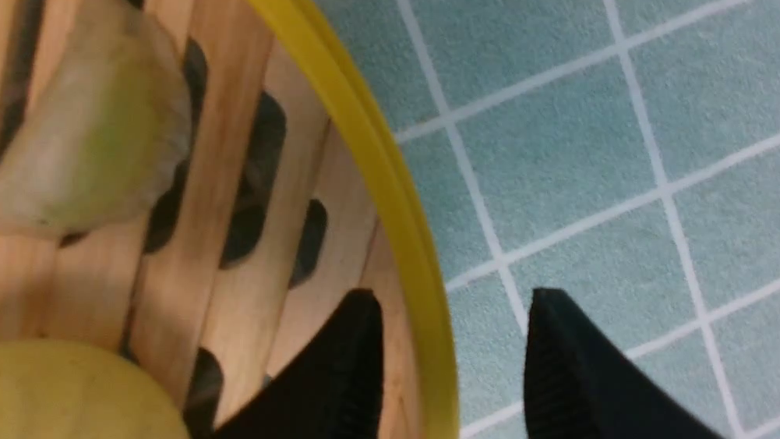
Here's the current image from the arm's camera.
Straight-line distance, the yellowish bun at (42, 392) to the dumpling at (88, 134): 4 centimetres.
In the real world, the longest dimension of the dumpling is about 4 centimetres.
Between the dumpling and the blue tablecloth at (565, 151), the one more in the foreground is the dumpling.
